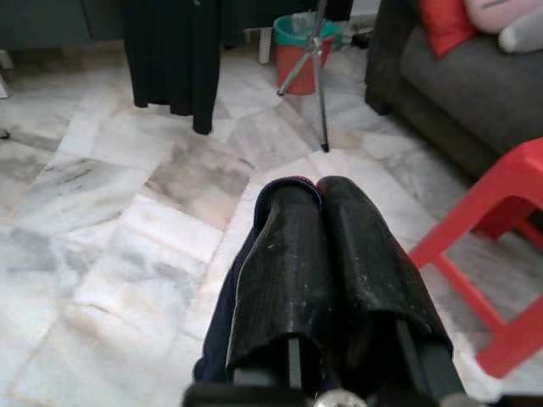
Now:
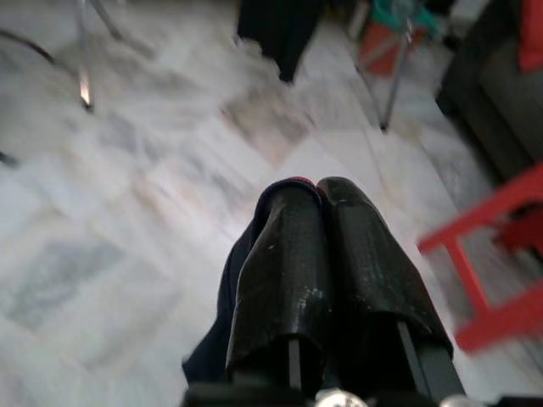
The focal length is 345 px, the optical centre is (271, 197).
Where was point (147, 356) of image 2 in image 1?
out of view
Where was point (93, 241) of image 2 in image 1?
out of view
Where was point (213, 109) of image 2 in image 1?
[137, 187]
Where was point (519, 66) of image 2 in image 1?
[435, 52]
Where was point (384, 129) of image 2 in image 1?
[326, 148]
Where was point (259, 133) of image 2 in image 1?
[196, 198]
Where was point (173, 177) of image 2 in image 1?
[109, 285]
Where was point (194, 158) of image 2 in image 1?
[129, 253]
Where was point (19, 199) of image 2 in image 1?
out of view
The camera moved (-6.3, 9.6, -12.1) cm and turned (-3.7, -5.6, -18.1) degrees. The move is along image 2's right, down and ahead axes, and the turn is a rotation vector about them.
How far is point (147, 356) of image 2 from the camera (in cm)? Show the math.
Same point in image 1: out of view, so can't triangulate
Depth by eye ~ 71.1 cm
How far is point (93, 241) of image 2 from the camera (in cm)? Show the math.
Same point in image 1: out of view, so can't triangulate
Depth by eye ~ 83.1 cm
